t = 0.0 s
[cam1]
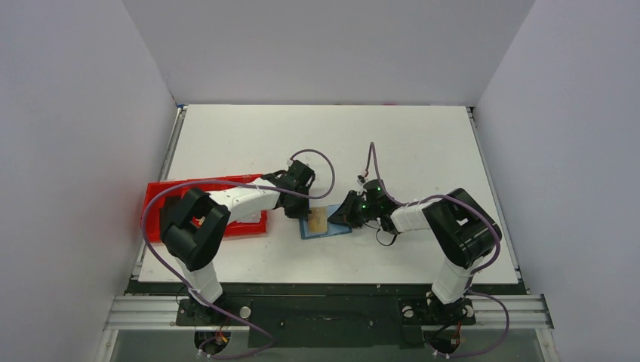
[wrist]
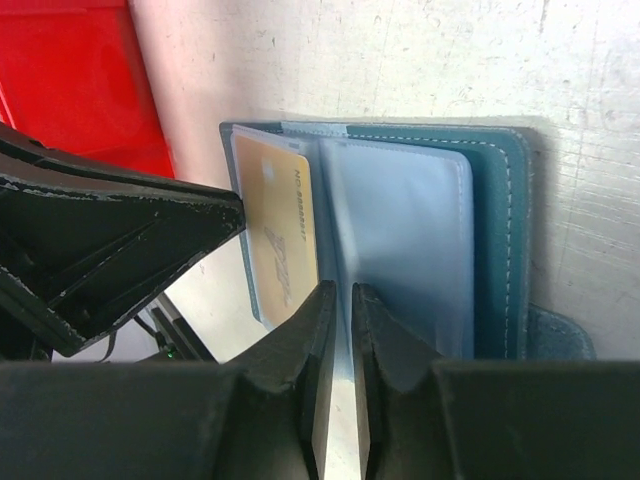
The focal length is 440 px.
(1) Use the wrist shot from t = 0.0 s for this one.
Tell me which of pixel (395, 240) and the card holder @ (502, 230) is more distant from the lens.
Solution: pixel (395, 240)
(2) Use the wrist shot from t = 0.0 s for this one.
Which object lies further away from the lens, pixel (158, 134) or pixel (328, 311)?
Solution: pixel (158, 134)
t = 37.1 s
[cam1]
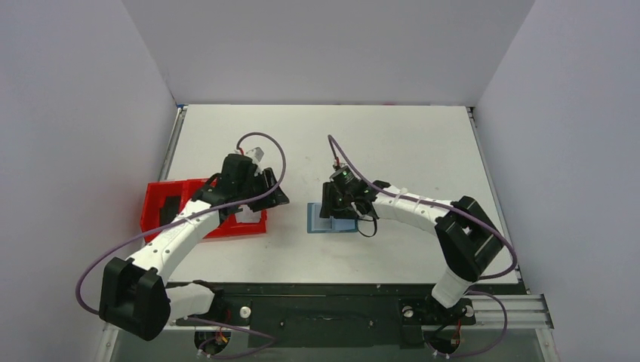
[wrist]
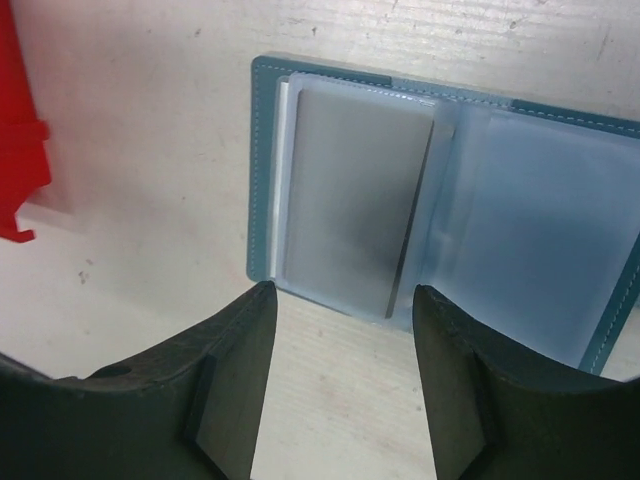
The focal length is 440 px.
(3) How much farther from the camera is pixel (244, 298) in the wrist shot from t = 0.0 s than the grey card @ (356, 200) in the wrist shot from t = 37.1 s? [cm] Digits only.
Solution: 10.2
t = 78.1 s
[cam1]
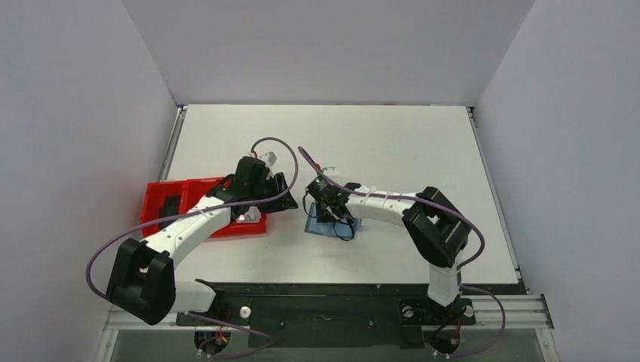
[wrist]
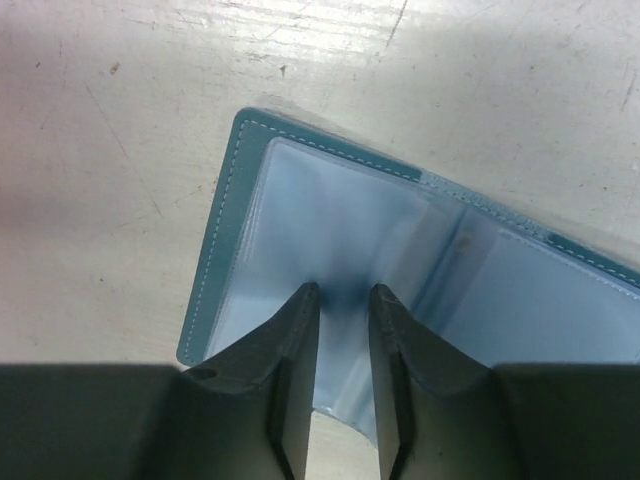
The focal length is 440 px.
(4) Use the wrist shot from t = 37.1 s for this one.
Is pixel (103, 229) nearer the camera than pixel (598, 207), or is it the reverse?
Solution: pixel (598, 207)
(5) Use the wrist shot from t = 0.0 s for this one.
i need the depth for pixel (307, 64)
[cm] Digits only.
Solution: 14.0
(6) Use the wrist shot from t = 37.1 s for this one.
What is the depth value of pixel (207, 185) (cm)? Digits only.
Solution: 21.5
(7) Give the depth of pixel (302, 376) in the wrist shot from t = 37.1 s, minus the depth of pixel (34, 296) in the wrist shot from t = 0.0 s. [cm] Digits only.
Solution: 8.0
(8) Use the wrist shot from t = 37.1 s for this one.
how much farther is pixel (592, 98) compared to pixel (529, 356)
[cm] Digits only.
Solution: 5.3
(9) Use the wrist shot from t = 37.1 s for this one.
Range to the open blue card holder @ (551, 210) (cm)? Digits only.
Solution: 14.3
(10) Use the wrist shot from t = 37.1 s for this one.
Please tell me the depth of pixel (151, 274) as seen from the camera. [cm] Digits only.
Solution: 25.6
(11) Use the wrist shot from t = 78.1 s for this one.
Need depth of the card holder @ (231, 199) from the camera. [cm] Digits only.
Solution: 14.9
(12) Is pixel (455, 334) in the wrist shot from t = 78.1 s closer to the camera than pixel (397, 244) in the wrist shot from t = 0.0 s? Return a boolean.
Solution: false
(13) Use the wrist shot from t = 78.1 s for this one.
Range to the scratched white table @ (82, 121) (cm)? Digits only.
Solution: 15.0
